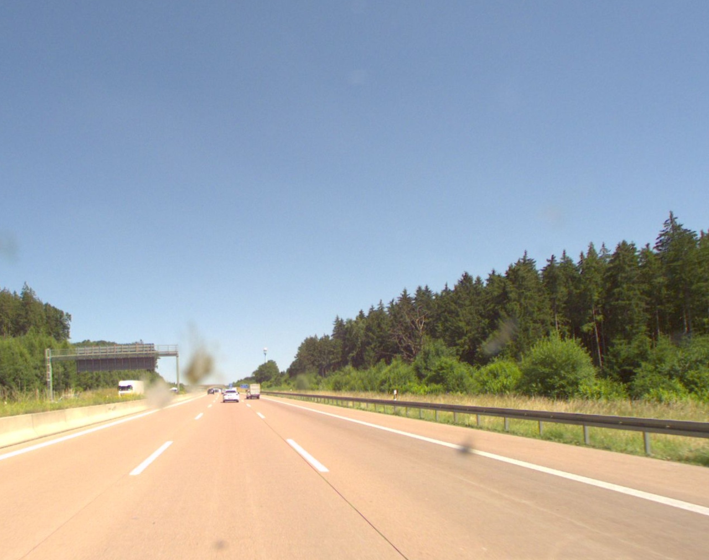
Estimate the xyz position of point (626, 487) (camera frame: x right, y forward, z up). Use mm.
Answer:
(3790, 8469, -3007)

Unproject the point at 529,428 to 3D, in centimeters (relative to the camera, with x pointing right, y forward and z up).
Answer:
(573, 1964, -509)

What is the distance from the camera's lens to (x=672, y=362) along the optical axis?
57.6 meters

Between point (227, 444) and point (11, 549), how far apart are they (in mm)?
9857

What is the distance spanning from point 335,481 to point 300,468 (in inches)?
56.0

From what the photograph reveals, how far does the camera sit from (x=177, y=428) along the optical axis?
19.5 metres

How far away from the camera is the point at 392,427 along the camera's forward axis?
19.6 m

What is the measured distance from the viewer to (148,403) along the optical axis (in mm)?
39139

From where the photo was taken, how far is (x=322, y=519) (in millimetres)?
5907

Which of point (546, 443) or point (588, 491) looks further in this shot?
point (546, 443)

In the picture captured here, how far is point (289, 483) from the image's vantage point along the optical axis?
7.95 meters

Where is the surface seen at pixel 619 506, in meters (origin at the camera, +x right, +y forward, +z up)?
(3.14, 7.13, -2.77)

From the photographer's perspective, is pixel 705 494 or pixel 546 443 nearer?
pixel 705 494

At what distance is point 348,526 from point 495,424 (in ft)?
54.1

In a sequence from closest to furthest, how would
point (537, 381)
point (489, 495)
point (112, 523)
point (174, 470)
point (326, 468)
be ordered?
point (112, 523) → point (489, 495) → point (174, 470) → point (326, 468) → point (537, 381)

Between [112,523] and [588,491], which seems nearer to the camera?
[112,523]

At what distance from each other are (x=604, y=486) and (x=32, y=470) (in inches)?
380

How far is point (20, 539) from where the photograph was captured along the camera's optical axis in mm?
4503

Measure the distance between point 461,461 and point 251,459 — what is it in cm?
419

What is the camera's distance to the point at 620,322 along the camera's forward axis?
90916mm

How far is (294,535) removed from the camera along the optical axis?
5102mm

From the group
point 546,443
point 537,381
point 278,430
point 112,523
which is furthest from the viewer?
point 537,381

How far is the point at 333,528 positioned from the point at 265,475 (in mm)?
3619
